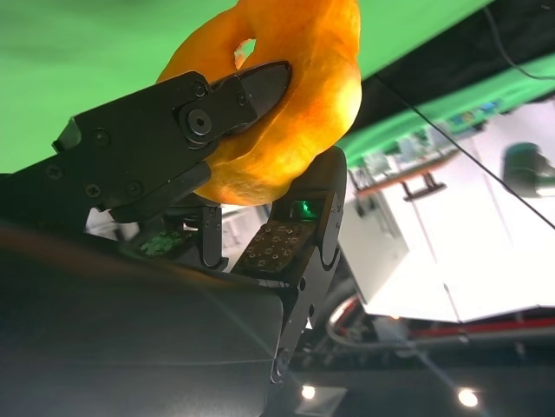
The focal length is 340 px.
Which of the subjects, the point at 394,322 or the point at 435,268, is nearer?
the point at 435,268

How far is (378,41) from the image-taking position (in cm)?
35.0

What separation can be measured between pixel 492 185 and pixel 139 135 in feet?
5.38

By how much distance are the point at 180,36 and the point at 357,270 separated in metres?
0.91

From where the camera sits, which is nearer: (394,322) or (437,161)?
(437,161)

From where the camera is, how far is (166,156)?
77mm

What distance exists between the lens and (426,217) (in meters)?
1.56

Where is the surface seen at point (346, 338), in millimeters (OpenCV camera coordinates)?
(597, 1195, 3072)

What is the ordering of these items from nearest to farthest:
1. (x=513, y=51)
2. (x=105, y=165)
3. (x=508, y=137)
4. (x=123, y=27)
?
(x=105, y=165), (x=123, y=27), (x=513, y=51), (x=508, y=137)

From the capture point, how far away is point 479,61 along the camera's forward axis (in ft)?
1.89

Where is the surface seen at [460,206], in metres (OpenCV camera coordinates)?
(0.803, -0.005, 1.496)

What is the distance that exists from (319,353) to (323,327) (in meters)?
0.24

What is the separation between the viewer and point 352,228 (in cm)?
106.6

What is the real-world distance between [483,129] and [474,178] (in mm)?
207

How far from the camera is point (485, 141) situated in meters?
1.42

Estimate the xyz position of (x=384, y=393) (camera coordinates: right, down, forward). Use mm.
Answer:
(799, 1438, 2580)

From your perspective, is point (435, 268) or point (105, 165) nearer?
point (105, 165)

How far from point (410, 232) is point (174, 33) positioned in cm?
157.7

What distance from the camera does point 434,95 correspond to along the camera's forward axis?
617 millimetres

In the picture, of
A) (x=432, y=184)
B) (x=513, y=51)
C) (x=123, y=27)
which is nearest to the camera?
(x=123, y=27)

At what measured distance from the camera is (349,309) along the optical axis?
3.10 metres

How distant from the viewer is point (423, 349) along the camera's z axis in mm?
2778

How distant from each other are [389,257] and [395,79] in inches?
27.43
